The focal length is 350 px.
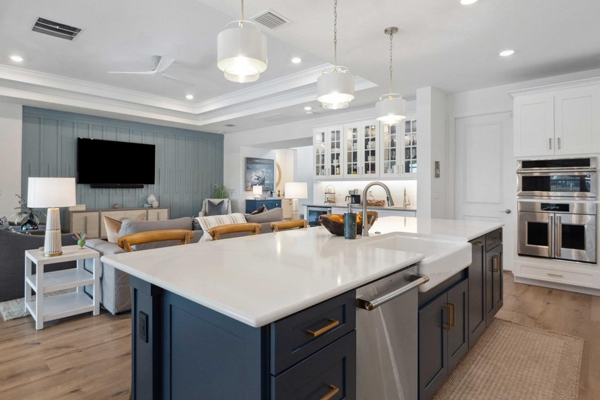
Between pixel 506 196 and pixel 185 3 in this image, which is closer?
pixel 185 3

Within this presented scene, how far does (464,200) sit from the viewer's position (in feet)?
17.5

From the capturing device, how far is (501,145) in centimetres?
502

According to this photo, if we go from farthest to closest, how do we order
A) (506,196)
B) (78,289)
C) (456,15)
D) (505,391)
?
(506,196)
(78,289)
(456,15)
(505,391)

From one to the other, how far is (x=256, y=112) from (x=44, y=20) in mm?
3666

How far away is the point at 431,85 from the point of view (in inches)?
193

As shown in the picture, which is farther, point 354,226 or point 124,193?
point 124,193

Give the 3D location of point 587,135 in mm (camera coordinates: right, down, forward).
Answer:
(3095, -703, 4020)

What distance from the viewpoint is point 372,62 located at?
3.90m

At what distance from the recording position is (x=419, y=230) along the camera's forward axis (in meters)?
2.73

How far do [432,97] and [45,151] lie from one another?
664 cm

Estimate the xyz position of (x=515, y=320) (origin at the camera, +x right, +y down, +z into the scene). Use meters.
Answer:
(1.93, 1.08, 3.33)

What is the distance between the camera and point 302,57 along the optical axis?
450 centimetres

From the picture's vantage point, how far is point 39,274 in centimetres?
274

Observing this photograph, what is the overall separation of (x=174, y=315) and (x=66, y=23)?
12.3ft

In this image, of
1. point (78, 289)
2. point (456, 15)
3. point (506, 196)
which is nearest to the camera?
point (456, 15)

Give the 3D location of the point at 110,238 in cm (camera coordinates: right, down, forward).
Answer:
(-189, 38, 329)

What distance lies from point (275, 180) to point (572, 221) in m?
7.06

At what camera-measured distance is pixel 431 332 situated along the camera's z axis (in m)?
1.85

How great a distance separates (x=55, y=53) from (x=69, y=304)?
328 cm

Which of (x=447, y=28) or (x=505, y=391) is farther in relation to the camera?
(x=447, y=28)

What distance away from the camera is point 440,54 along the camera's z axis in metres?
3.74

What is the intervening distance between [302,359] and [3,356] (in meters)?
2.49
